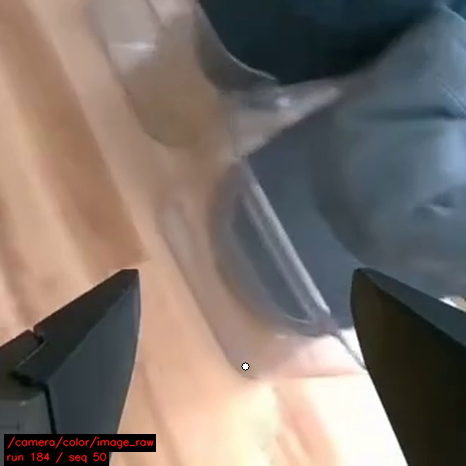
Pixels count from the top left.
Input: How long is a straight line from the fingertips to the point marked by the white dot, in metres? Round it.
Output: 0.22
